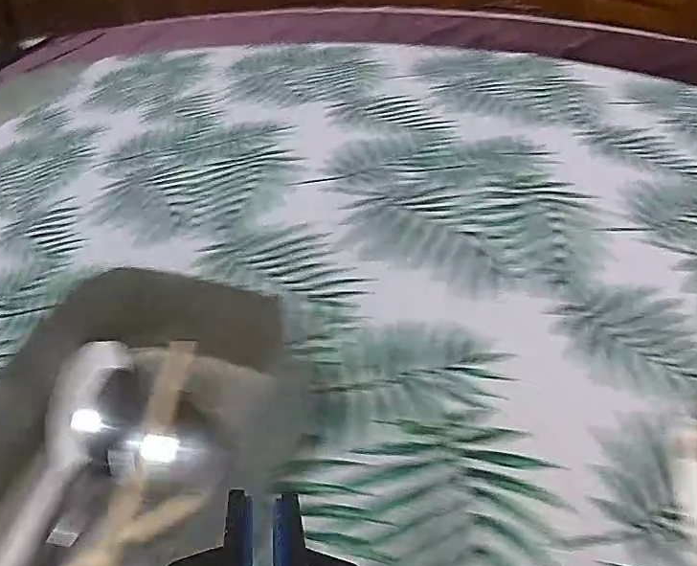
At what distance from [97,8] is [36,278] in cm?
151.5

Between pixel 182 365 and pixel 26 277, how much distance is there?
0.575 feet

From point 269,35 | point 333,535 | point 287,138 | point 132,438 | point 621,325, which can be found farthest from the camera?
point 269,35

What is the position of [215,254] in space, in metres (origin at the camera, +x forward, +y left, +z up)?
(0.358, 0.081, 0.018)

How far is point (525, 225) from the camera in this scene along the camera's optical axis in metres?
0.347

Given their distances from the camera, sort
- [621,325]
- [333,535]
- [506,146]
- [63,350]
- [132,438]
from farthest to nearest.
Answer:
[506,146], [621,325], [63,350], [132,438], [333,535]

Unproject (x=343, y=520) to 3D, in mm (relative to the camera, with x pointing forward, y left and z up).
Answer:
(214, 0, -91)

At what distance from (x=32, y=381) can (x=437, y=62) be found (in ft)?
1.613

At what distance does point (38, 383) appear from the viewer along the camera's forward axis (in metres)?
0.244

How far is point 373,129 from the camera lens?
46.5 centimetres

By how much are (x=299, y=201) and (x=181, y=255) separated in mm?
87

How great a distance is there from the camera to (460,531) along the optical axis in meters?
0.207

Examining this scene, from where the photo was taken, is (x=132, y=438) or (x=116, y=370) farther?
(x=116, y=370)

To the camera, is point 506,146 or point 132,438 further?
point 506,146

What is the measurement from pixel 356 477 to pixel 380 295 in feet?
0.361

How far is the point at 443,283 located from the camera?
31.5cm

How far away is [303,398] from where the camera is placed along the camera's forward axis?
0.762 ft

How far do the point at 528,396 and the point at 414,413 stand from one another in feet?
0.174

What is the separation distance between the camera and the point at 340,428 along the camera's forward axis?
25.0 centimetres

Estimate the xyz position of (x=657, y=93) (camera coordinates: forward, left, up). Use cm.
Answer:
(49.7, -30.2, 19.0)

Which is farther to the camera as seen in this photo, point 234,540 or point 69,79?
point 69,79

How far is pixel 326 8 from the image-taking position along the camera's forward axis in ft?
3.991

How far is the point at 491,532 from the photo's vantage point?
205mm
